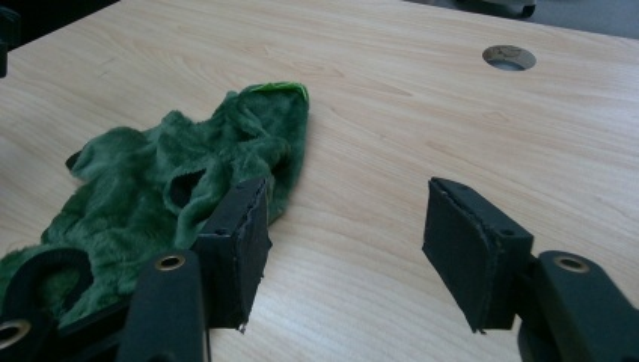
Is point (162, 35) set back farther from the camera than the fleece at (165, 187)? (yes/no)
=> Yes
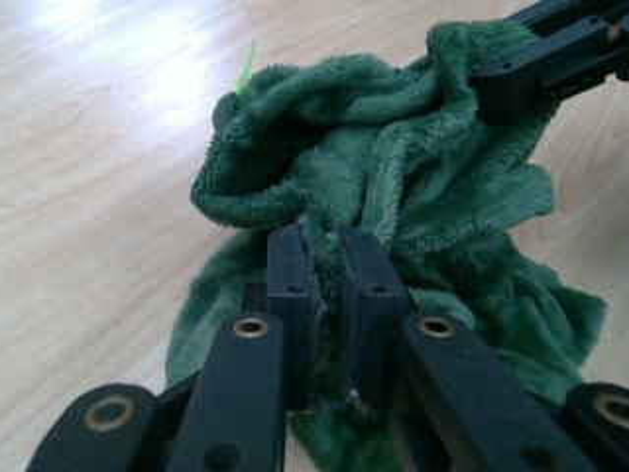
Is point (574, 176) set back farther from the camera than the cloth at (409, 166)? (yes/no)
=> Yes
